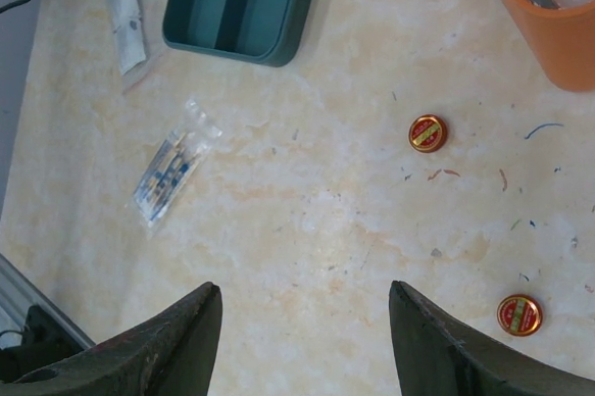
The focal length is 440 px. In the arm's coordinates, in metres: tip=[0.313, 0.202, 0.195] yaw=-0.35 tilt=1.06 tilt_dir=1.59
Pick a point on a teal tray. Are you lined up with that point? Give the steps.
Teal tray: at (236, 21)
Where the gripper would land, going straight down: (451, 280)
Offset right in the picture ≈ -0.187 m
Offset up in the picture ≈ 0.234 m
Picture right, in the arm's axes = (cos(yaw), sin(yaw)) = (cos(-0.35), sin(-0.35)) = (0.939, -0.343)
Picture up, in the arm's axes = (-sin(yaw), cos(yaw)) = (0.343, 0.939)
Move = offset right * picture right + offset up * picture up = -0.187 * (0.939, -0.343) + 0.234 * (0.343, 0.939) = (-0.095, 0.284) m
Goal = tip + move = (0.313, 0.202) + (-0.095, 0.284) = (0.218, 0.486) m
Distance to move = sqrt((-0.095)^2 + 0.284^2) = 0.299 m
Lined up (within 0.02 m)? 0.299 >= 0.02, so no
